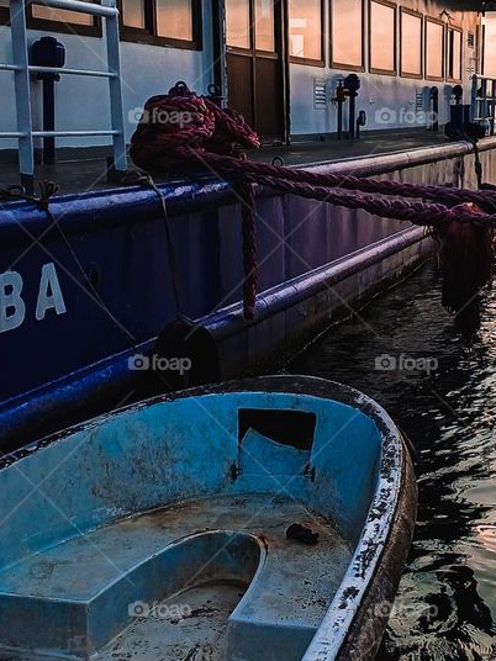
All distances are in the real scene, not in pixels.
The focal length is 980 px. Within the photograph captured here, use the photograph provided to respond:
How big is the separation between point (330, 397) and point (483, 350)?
5.44 metres

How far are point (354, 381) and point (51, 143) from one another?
351 cm

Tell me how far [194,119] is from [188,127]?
104 millimetres

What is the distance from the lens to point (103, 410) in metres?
6.20

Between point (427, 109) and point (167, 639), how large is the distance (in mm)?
21025

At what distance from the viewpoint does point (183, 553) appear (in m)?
4.39

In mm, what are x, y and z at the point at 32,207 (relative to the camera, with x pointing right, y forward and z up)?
(-1145, 5453, 668)

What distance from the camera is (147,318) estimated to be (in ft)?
22.4

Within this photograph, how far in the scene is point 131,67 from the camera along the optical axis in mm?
10642

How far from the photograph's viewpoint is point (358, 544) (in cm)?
353

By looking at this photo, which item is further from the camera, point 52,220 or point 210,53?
point 210,53

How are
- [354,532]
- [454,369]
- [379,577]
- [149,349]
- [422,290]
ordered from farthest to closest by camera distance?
[422,290]
[454,369]
[149,349]
[354,532]
[379,577]

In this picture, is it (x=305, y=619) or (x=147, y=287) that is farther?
(x=147, y=287)

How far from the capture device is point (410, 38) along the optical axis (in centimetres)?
2187

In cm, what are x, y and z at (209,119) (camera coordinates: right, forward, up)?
(-27, 715, 154)

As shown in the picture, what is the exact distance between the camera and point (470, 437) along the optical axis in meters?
7.52

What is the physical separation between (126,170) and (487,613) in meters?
3.79

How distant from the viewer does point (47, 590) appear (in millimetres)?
3981

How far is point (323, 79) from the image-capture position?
1635cm

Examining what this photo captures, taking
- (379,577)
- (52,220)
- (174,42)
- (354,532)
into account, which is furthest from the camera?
(174,42)

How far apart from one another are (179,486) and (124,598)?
111 cm

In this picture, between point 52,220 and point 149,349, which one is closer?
point 52,220

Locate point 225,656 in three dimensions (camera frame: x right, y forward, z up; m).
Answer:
(-0.07, 3.68, -1.20)
